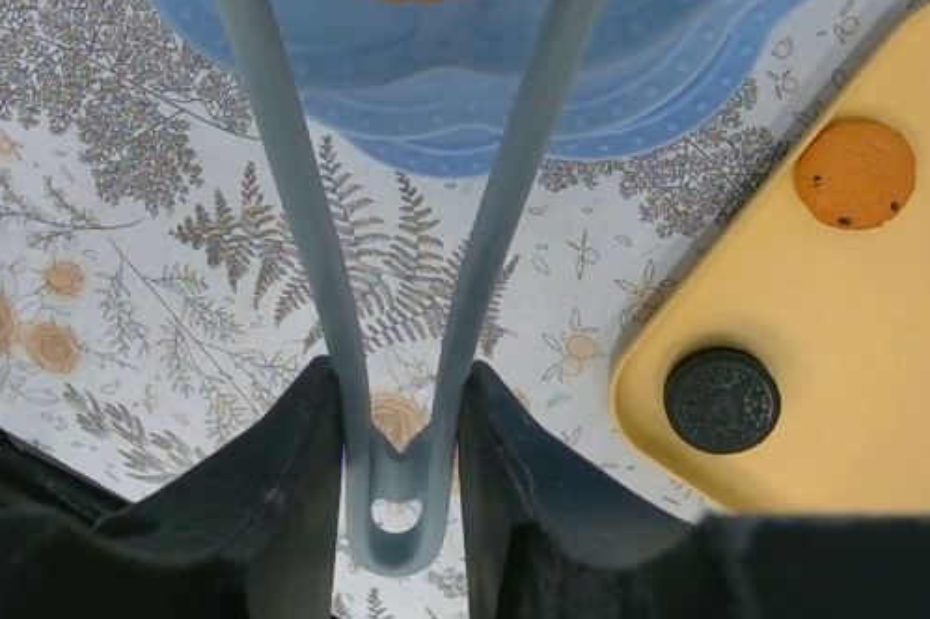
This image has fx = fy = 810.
true width of the orange cookie at (x=856, y=161) = 0.043 meters
the dark round cookie at (x=720, y=394) est. width = 0.046 meters
depth to the orange cookie at (x=856, y=161) = 0.303 meters
